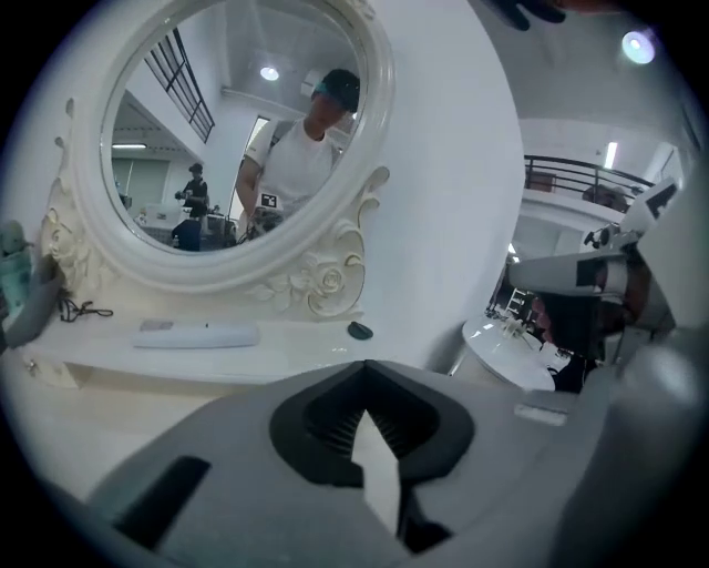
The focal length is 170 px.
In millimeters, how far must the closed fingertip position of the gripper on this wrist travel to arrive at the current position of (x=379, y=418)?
40

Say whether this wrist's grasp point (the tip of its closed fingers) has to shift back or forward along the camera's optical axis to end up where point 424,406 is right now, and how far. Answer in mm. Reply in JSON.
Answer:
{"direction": "back", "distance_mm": 52}

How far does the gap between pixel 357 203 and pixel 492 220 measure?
83.8cm

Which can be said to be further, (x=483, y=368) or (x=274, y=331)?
(x=483, y=368)

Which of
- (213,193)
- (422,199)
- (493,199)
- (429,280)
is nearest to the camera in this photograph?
(213,193)

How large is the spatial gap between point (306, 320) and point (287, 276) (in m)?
0.096

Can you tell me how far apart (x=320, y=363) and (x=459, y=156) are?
64.8 cm

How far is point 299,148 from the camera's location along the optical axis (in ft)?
0.758

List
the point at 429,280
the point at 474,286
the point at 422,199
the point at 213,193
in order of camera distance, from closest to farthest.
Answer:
the point at 213,193, the point at 422,199, the point at 429,280, the point at 474,286

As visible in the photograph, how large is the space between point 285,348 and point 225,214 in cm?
23.3

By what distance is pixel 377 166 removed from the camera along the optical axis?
0.865 ft

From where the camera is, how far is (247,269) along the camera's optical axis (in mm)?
221

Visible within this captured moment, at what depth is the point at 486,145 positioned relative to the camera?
46.8cm

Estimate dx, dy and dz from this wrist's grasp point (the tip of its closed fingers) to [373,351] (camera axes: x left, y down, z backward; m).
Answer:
(-0.020, 0.078, -0.193)

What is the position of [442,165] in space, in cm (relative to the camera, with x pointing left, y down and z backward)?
(-23.0, -31.8, -37.8)

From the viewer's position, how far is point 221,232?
21.9 centimetres

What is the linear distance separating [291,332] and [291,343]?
3.0cm

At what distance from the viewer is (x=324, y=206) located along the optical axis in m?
0.249

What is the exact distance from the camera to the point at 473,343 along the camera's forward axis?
0.694 metres

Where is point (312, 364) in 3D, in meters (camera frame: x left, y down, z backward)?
(0.067, 0.121, -0.226)

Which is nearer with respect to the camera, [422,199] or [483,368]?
[422,199]

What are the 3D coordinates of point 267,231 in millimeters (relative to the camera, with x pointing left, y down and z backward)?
(150, -83, -249)

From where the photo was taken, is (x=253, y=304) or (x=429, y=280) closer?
(x=253, y=304)

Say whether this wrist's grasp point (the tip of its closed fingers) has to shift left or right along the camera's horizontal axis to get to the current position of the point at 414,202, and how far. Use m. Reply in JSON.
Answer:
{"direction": "right", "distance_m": 0.130}

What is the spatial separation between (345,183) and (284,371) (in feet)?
0.966

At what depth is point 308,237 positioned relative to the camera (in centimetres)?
25.6

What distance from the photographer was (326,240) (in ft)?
0.911
